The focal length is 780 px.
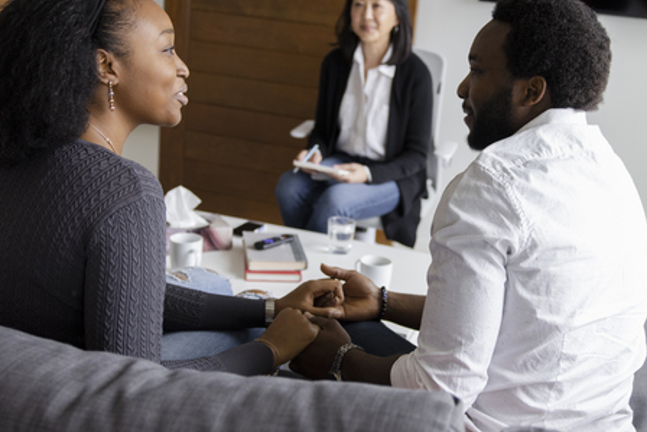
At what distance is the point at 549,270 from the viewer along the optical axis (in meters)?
1.12

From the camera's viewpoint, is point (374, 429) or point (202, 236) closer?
point (374, 429)

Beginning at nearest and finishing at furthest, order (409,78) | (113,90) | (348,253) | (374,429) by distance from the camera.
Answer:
(374,429) < (113,90) < (348,253) < (409,78)

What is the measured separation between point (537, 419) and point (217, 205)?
307cm

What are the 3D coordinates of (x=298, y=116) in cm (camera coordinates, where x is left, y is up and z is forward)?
(12, 49, 381)

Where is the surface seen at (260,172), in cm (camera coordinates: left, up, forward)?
(31, 22, 394)

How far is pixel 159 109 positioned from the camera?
4.83 ft

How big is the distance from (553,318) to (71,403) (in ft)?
2.24

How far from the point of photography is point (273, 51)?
3.76m

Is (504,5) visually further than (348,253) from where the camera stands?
No

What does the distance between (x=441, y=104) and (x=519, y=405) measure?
2349mm

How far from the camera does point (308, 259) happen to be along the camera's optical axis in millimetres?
2156

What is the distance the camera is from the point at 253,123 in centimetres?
389

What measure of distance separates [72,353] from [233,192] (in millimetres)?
3179

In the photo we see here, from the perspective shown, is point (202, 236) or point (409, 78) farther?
point (409, 78)

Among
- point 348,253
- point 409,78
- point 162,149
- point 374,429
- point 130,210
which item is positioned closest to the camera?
point 374,429

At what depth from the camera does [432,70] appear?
10.5 ft

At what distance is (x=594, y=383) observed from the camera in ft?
3.94

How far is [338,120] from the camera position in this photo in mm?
3104

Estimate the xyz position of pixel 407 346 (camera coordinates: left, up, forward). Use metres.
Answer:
(-0.18, -0.28, 1.68)

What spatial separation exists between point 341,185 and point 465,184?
5.59 feet

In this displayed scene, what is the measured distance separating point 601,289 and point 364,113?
1959 millimetres

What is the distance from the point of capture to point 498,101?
51.9 inches
